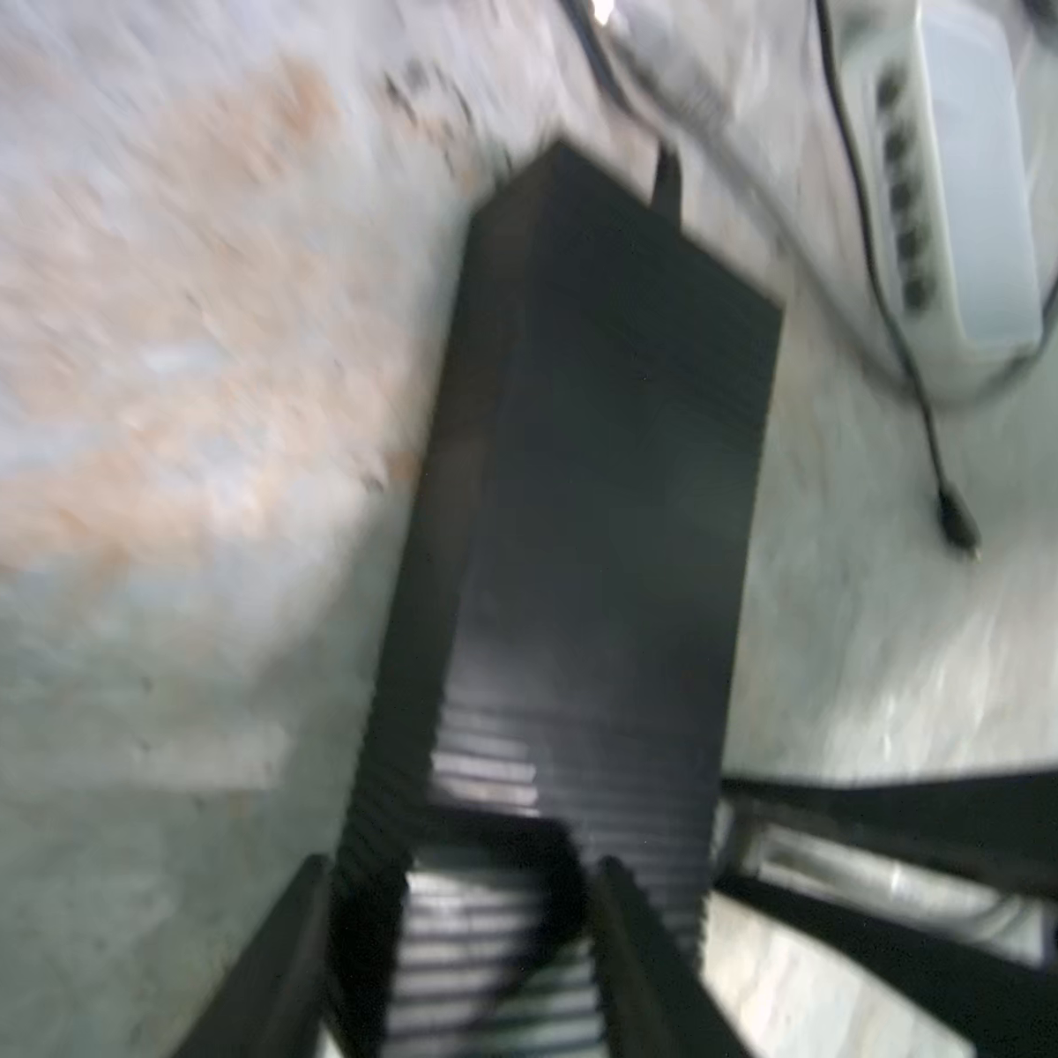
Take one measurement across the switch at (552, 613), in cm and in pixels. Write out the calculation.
Actual span ≈ 6.7 cm
Edge pixels: (394, 589), (735, 641)
Span in the image = √((735 − 394)² + (641 − 589)²) = 345 px
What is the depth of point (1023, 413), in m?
0.262
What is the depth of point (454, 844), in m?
0.087
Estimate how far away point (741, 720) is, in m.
0.159
